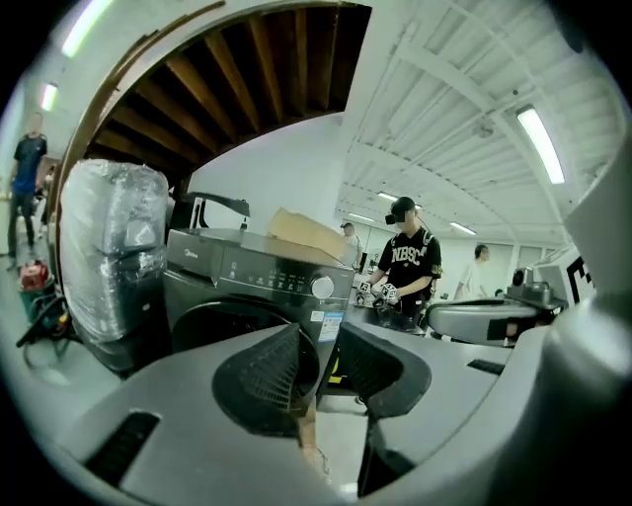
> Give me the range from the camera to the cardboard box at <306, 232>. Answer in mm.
Roughly 1039 mm.
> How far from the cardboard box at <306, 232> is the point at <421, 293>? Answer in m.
Roughly 0.952 m.
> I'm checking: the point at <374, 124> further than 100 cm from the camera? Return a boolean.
True
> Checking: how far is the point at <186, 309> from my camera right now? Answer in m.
Roughly 0.356 m.
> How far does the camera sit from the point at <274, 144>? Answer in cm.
Roughly 140.6 cm.
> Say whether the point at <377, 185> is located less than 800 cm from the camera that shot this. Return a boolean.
True
